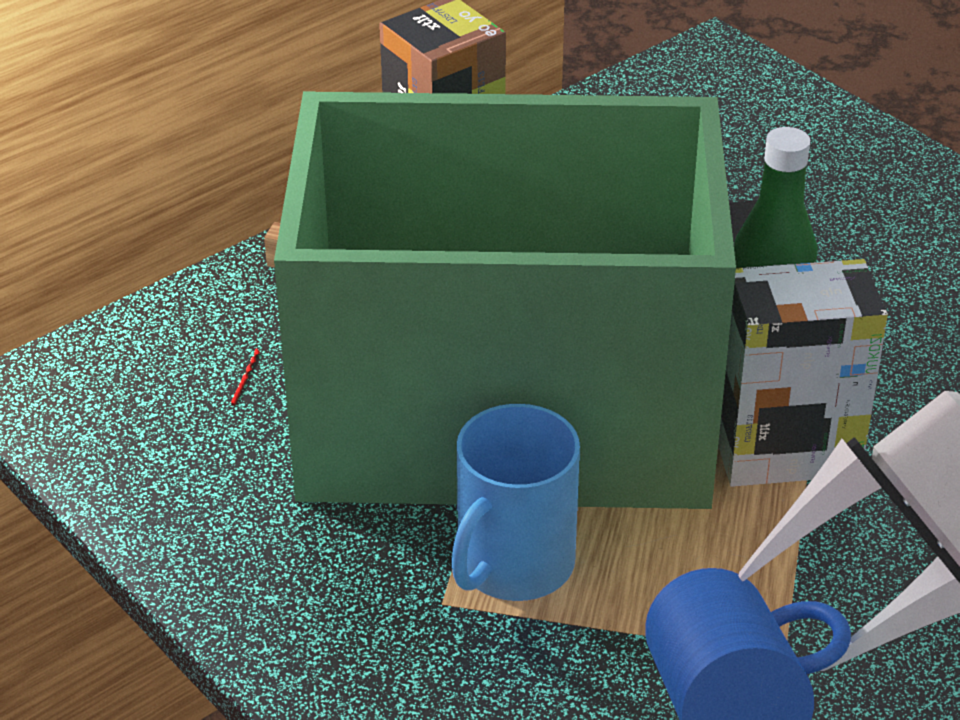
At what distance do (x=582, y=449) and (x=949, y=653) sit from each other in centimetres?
28.4

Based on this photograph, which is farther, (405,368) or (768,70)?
(768,70)

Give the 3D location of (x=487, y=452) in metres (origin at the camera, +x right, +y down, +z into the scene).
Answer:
(0.005, 0.064, 1.393)

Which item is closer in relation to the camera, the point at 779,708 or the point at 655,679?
the point at 779,708

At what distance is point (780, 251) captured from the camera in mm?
1432

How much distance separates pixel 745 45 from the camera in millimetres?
1926

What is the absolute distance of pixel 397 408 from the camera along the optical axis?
139.7cm

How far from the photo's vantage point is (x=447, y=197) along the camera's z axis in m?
1.509

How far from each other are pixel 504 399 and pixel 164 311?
1.198ft

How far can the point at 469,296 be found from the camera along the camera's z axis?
52.37 inches

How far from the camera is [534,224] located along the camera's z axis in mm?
1523

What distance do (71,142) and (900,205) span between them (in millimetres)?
737

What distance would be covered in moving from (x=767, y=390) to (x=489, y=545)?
22.6 cm

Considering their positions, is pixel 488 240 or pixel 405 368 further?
pixel 488 240

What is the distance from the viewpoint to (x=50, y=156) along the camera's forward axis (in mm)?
1814

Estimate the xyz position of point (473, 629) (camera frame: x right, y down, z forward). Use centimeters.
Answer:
(-0.4, 18.2, 136.5)

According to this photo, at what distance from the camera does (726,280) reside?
1.315 meters
